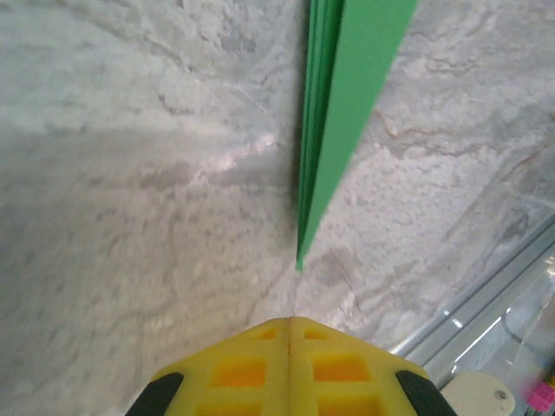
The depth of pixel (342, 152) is 91 mm.
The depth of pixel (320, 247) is 105 mm.
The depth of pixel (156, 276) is 76 mm.
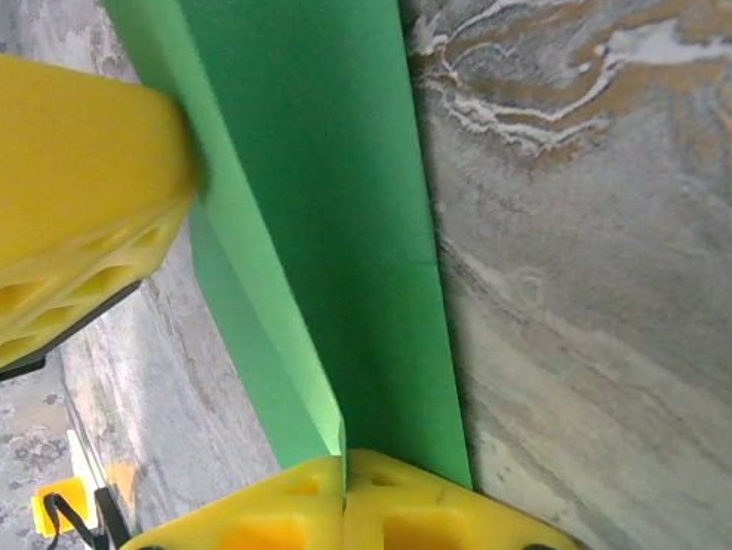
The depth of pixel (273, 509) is 72 mm.
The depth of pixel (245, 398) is 149 mm.
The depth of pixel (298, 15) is 73 mm.
